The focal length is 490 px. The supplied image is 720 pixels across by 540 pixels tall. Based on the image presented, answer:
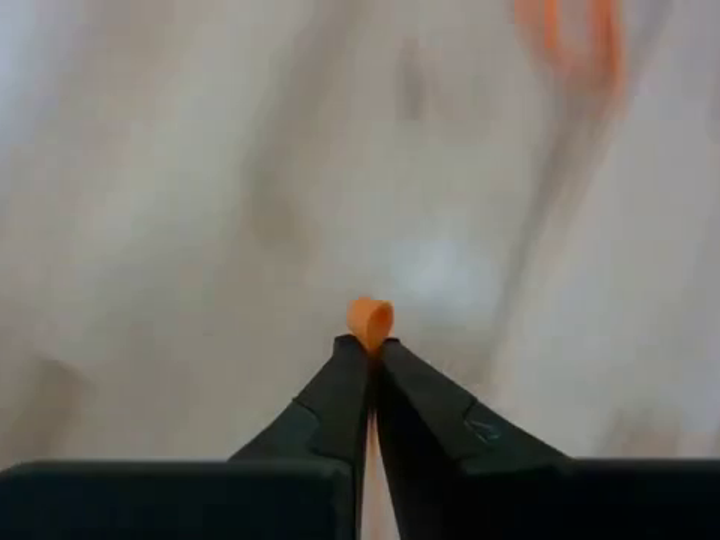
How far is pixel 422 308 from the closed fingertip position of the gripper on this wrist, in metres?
0.088

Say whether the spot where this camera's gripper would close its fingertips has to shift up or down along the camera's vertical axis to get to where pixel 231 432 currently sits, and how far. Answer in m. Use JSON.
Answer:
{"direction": "down", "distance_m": 0.044}

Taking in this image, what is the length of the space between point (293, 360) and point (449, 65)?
0.135m

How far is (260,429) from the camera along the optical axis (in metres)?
0.189

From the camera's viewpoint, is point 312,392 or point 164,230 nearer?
point 312,392

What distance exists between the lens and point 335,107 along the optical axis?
0.197m

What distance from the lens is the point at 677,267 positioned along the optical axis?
20.3cm

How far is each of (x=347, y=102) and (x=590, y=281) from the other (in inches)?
4.77

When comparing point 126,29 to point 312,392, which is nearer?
point 312,392

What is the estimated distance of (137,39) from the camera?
192 mm

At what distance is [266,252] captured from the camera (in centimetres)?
19.2

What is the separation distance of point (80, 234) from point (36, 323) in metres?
0.039

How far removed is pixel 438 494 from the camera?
2.50 inches

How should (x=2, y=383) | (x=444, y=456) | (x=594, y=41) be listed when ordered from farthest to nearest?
(x=594, y=41)
(x=2, y=383)
(x=444, y=456)

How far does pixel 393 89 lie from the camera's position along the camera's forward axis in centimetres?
19.9

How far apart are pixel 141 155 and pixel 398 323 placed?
0.404 ft

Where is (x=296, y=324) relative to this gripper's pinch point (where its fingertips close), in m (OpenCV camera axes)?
(-0.028, 0.002, 0.082)

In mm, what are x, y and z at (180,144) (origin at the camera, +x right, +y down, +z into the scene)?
(-73, -50, 191)

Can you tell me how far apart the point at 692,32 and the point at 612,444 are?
0.562 feet

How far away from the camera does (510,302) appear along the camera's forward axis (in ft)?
0.649

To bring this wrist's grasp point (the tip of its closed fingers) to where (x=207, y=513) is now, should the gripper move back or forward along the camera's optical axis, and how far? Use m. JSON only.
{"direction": "back", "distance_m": 0.075}

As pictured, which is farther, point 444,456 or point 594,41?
point 594,41

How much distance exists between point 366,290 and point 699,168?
0.474ft

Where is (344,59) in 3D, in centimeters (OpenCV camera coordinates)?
(-0.7, -8.6, 19.8)

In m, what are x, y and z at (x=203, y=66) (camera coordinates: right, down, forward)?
(-0.064, -0.083, 0.194)

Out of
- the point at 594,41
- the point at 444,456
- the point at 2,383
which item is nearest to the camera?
the point at 444,456

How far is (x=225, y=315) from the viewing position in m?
0.190
